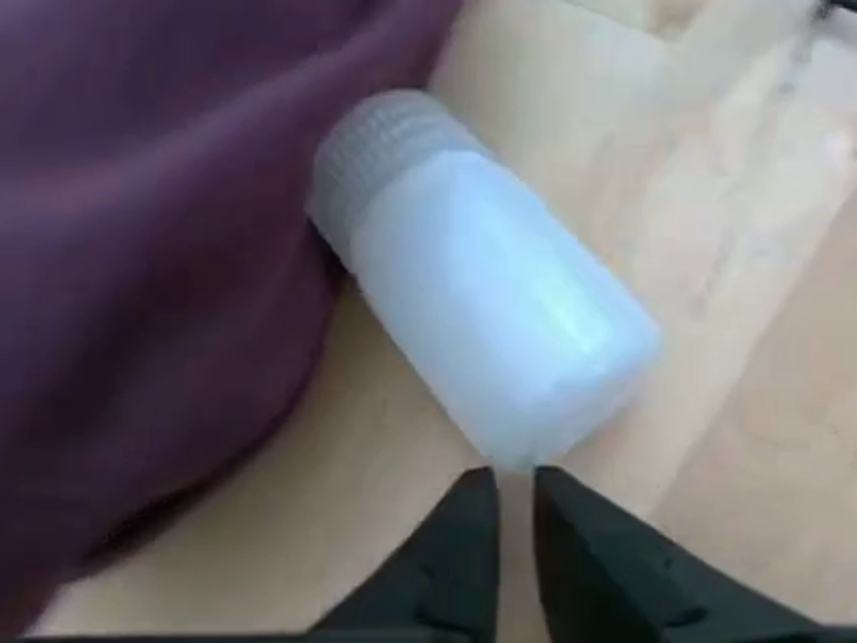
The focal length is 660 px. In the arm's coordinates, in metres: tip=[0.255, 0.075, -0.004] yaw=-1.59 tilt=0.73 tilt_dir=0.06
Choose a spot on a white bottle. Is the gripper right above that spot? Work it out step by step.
White bottle: at (479, 306)
Spot straight below the gripper: (514, 497)
Gap right in the picture ≈ -0.004 m
Gap up in the picture ≈ 0.026 m
Picture right, in the arm's axes = (cos(yaw), sin(yaw)) = (cos(-1.59), sin(-1.59)) = (-0.019, -1.000)
Picture up, in the arm's axes = (-sin(yaw), cos(yaw)) = (1.000, -0.019)
Move = gap right × picture right + gap up × picture up = -0.004 × (-0.019, -1.000) + 0.026 × (1.000, -0.019) = (0.026, 0.004) m
Target = tip + move = (0.255, 0.075) + (0.026, 0.004) = (0.281, 0.079) m
Length of the move = √(0.026² + 0.004²) = 0.026 m
Lined up (within 0.02 m)? 0.026 ≥ 0.02, so no
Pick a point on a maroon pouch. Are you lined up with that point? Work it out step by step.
Maroon pouch: at (43, 267)
Spot straight below the gripper: (514, 497)
Gap right in the picture ≈ -0.052 m
Gap up in the picture ≈ 0.015 m
Picture right, in the arm's axes = (cos(yaw), sin(yaw)) = (cos(-1.59), sin(-1.59)) = (-0.019, -1.000)
Picture up, in the arm's axes = (-sin(yaw), cos(yaw)) = (1.000, -0.019)
Move = gap right × picture right + gap up × picture up = -0.052 × (-0.019, -1.000) + 0.015 × (1.000, -0.019) = (0.016, 0.052) m
Target = tip + move = (0.255, 0.075) + (0.016, 0.052) = (0.271, 0.127) m
Length of the move = √(0.016² + 0.052²) = 0.054 m
Lined up (within 0.02 m)? 0.054 ≥ 0.02, so no
